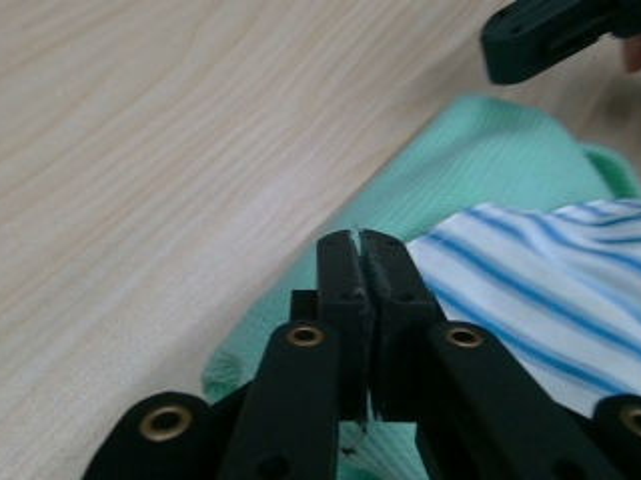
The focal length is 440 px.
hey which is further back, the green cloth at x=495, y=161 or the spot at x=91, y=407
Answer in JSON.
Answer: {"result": "green cloth at x=495, y=161"}
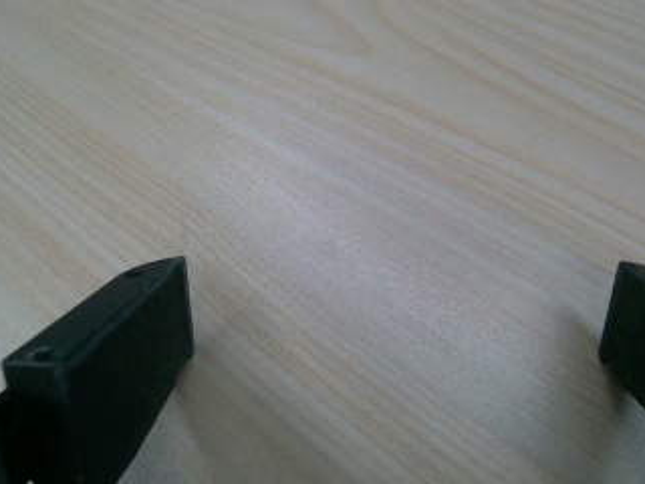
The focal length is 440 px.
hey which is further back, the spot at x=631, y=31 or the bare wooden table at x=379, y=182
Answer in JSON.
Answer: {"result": "spot at x=631, y=31"}
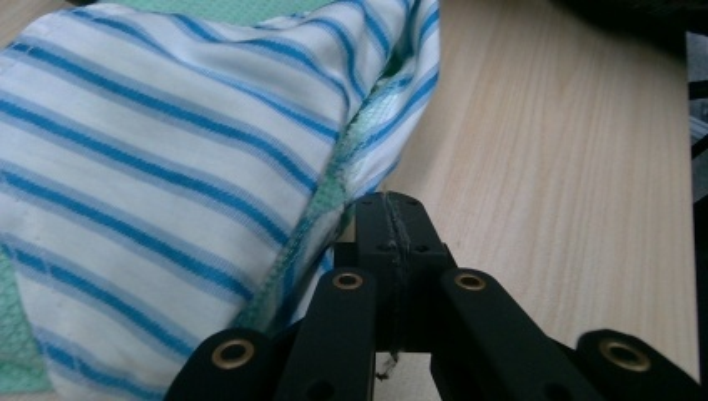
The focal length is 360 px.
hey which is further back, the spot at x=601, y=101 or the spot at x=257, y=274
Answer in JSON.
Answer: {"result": "spot at x=601, y=101"}
